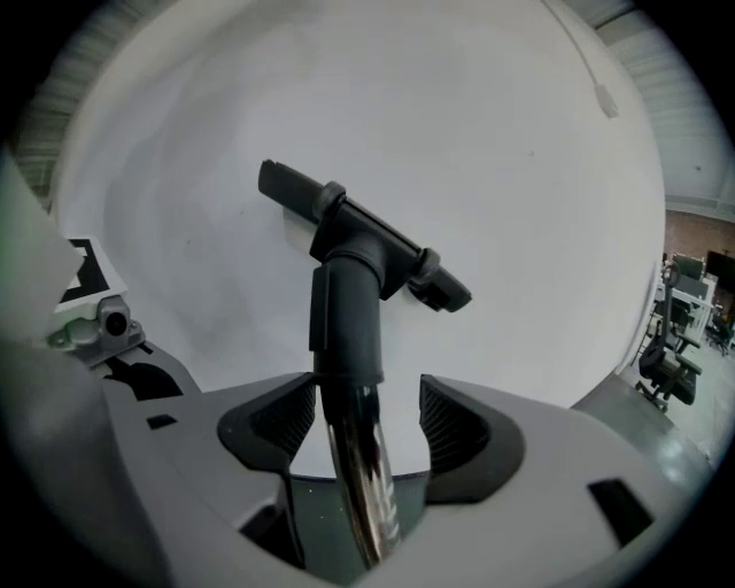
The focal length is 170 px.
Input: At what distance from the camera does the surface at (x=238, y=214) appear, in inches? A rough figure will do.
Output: 7 in
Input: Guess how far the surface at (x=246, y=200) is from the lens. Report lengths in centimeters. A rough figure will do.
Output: 17 cm
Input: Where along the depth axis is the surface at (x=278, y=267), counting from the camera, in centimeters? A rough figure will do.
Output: 20 cm
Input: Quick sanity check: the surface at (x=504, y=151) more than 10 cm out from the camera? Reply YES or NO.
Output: YES
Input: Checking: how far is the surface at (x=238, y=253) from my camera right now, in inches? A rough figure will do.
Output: 7 in
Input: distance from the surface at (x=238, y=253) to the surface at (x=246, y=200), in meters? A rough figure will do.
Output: 0.07 m
